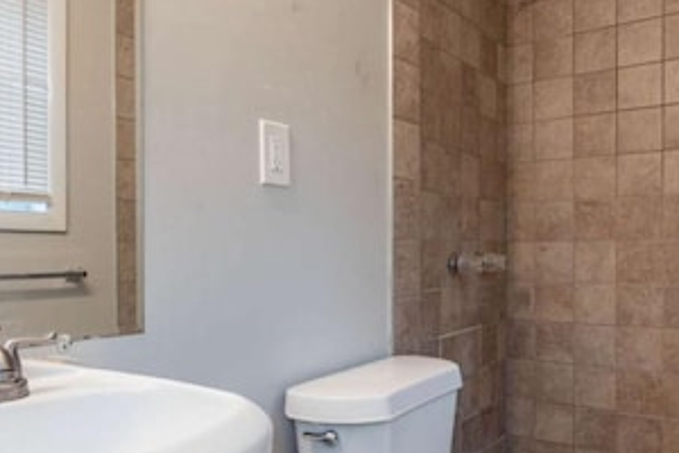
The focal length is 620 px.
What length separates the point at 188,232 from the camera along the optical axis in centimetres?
105

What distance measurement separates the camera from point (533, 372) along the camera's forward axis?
2247mm

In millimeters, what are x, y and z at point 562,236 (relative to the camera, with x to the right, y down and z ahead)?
(822, 43, 2218)

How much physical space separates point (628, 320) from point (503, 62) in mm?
1048

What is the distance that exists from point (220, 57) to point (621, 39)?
160 centimetres

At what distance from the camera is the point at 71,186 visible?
0.94 m

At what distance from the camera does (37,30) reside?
919mm

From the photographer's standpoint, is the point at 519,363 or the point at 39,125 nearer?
the point at 39,125

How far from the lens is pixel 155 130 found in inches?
39.8

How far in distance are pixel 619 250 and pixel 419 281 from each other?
0.90 m

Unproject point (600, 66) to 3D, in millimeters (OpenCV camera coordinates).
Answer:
(929, -557, 2166)

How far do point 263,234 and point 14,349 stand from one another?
1.72 ft

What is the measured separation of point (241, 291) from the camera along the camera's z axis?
1.13 m

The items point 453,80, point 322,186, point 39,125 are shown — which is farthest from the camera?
point 453,80

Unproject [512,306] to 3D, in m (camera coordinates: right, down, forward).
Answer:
(0.67, 0.31, 2.31)

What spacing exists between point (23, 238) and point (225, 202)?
1.09 ft

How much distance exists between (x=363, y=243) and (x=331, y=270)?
0.13 metres

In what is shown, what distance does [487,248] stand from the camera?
2.18m

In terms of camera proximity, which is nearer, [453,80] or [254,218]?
[254,218]

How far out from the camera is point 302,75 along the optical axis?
4.21 feet

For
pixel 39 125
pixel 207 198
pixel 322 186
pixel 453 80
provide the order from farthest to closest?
pixel 453 80, pixel 322 186, pixel 207 198, pixel 39 125

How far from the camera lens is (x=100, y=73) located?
0.96 metres
